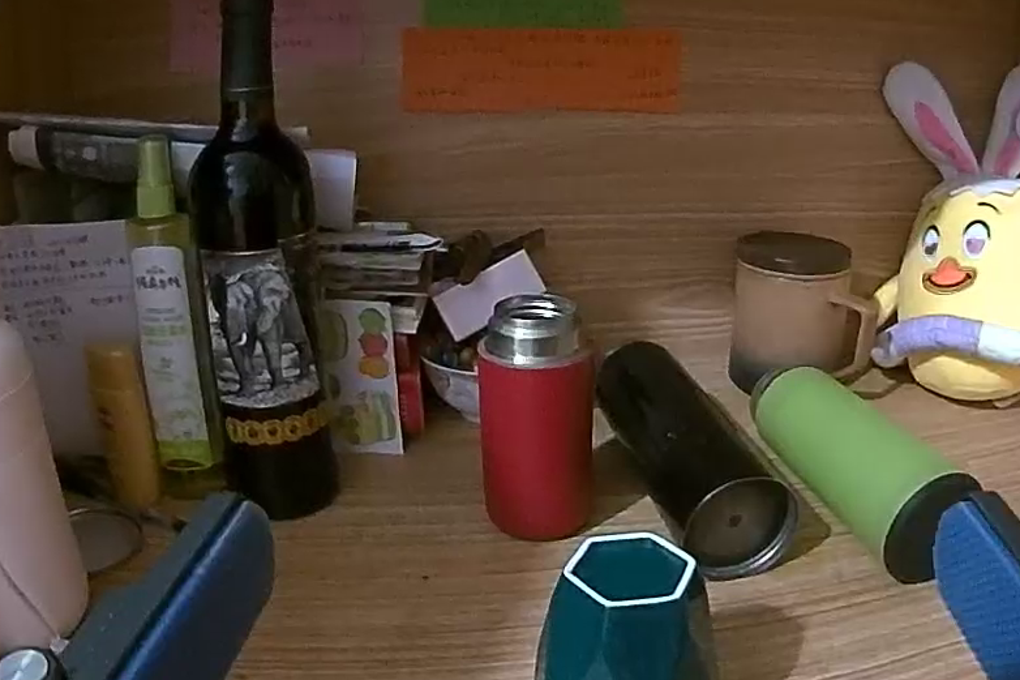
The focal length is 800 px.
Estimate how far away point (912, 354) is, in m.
0.590
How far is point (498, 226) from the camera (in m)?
0.608
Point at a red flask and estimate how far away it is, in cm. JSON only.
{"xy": [535, 419], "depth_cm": 40.2}
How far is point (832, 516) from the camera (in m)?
0.451
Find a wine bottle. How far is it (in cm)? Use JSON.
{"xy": [253, 278], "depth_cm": 38.3}
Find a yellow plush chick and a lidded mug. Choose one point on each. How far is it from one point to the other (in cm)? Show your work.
Yellow plush chick: at (984, 278), depth ≈ 55.0 cm
Lidded mug: at (789, 309), depth ≈ 57.5 cm
Difference across the image ≈ 14.9 cm
Depth difference = 57.5 − 55.0 = 2.5 cm
Distance = √(difference across the image² + depth difference²) = √(14.9² + 2.5²) = 15.1 cm
